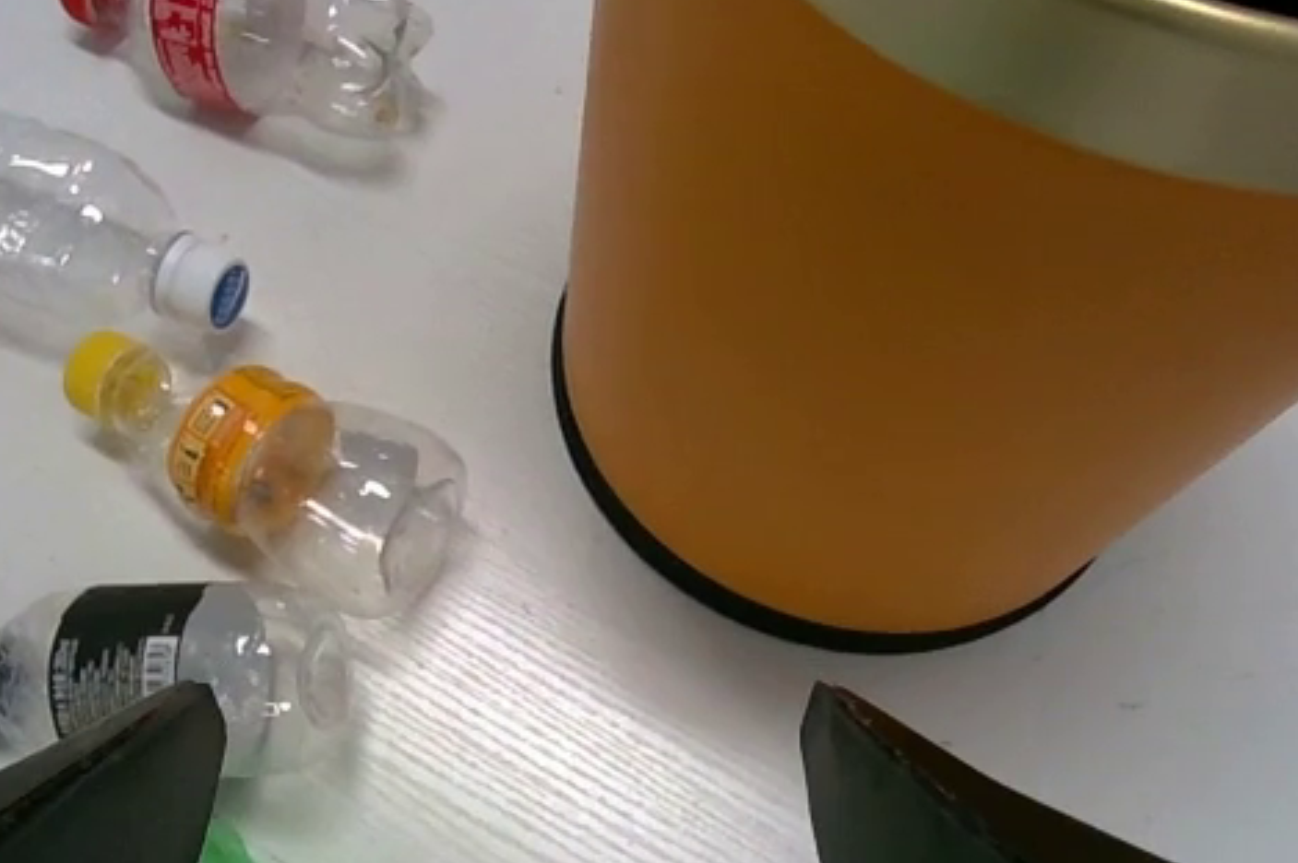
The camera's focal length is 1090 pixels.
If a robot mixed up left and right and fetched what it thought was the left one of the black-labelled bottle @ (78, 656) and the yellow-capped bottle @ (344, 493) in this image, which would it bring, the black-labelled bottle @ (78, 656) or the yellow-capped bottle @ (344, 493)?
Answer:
the yellow-capped bottle
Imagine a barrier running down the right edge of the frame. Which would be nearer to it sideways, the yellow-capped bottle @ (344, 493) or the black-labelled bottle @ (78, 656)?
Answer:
the yellow-capped bottle
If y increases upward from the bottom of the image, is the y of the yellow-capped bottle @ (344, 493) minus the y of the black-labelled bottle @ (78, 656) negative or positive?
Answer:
positive
